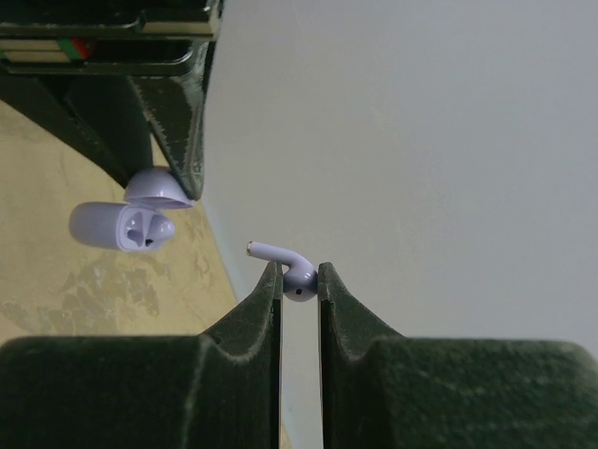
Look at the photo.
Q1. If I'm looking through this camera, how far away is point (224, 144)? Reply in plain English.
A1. The camera is 24.1 inches from point (224, 144).

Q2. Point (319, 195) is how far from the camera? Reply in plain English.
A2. I'd estimate 23.1 inches.

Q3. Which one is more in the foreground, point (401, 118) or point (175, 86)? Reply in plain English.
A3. Point (175, 86) is nearer.

